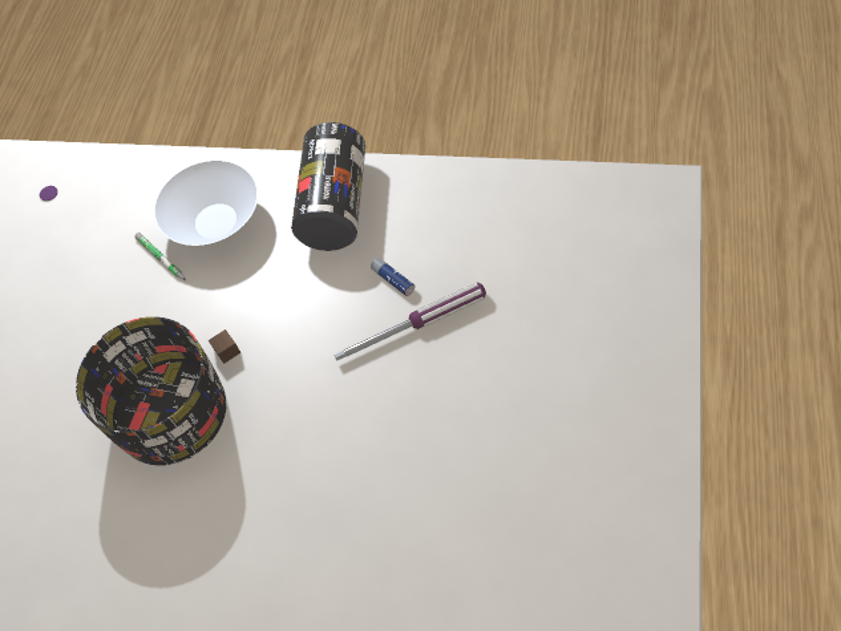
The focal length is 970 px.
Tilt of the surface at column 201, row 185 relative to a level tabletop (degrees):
46
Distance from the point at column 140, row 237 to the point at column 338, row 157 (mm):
233
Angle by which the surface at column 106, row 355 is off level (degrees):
89
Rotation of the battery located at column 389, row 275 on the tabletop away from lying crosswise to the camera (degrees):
44
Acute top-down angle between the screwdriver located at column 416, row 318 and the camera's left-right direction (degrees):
25
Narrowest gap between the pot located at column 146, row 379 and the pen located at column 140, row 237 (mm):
92
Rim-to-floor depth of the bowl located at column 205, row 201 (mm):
34
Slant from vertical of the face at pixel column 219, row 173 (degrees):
40
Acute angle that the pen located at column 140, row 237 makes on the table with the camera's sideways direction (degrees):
45
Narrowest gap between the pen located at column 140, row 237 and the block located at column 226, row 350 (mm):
89
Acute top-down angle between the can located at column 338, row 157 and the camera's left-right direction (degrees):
87
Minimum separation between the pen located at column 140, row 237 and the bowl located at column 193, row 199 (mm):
27
